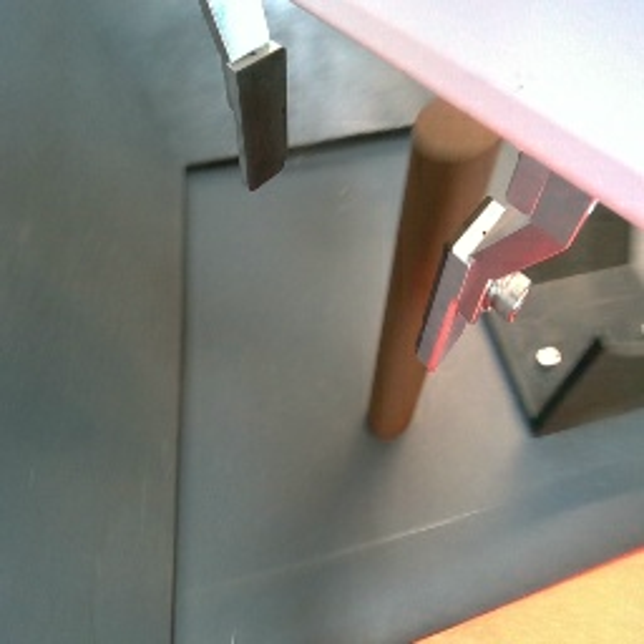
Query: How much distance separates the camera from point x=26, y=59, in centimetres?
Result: 24.7 cm, roughly.
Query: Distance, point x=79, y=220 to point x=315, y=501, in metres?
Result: Estimated: 0.185 m.
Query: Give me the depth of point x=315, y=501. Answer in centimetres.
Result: Around 21.9 cm.
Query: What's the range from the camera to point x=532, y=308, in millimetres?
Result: Somewhere near 267 mm.
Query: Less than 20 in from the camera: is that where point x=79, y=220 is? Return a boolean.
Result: true
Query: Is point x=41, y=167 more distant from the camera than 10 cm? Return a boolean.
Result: true
